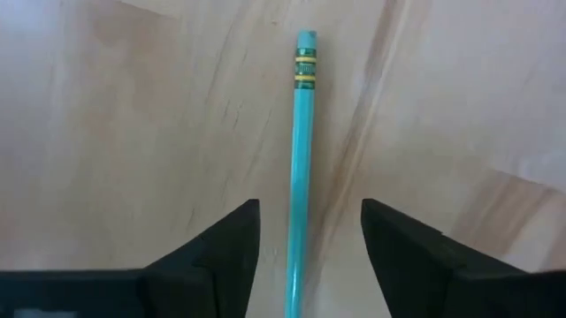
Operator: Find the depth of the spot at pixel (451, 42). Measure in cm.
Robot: 10.6 centimeters
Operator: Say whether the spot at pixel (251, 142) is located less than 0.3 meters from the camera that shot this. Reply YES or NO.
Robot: YES
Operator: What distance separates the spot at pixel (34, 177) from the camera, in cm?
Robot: 11.8 centimeters
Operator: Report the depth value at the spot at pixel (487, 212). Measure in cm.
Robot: 11.9 centimeters
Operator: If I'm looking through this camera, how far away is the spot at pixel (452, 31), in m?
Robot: 0.106 meters
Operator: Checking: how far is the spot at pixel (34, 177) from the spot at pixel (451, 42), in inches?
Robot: 6.9 inches
